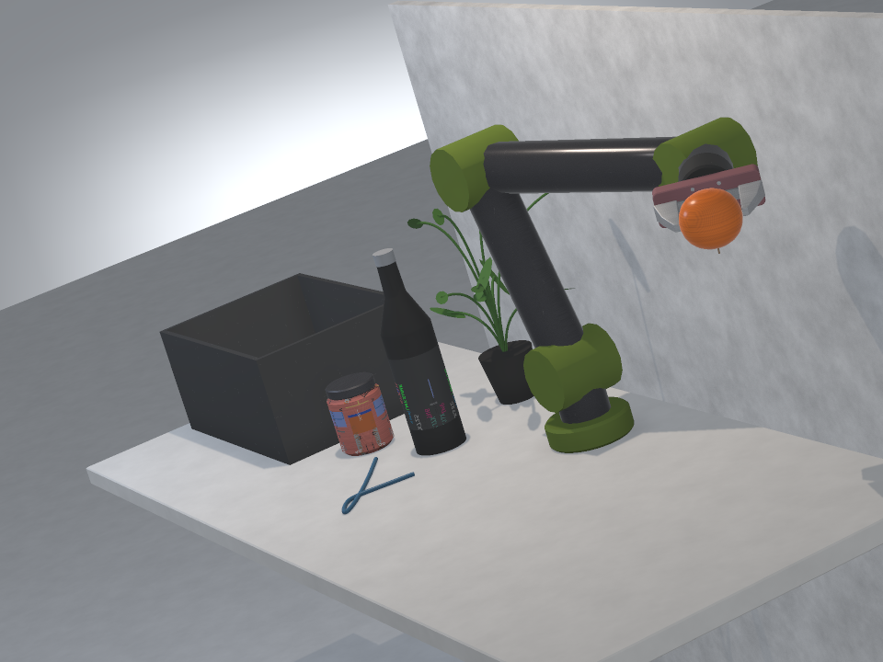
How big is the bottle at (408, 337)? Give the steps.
Actual size ≈ 30.7 cm
Endpoints: (381, 249), (443, 451)
Size in the image = sqrt((443 - 381)^2 + (451 - 249)^2) = 211 px
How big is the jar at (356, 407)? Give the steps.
Actual size ≈ 12.0 cm
Endpoints: (346, 375), (371, 452)
Size in the image = sqrt((371 - 346)^2 + (452 - 375)^2) = 81 px
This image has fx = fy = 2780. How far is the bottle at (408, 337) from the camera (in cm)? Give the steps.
Depth = focal length * actual size / size in the image = 2780 * 30.7 / 211 = 404.5 cm
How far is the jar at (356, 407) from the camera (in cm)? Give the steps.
Depth = focal length * actual size / size in the image = 2780 * 12.0 / 81 = 411.9 cm
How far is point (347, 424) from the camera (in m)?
4.073
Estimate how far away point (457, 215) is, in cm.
467.7
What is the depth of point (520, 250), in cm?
381.3
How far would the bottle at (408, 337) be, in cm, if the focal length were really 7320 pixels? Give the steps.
Depth = focal length * actual size / size in the image = 7320 * 30.7 / 211 = 1065.0 cm
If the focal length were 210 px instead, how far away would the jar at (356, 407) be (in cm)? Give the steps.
Depth = focal length * actual size / size in the image = 210 * 12.0 / 81 = 31.1 cm
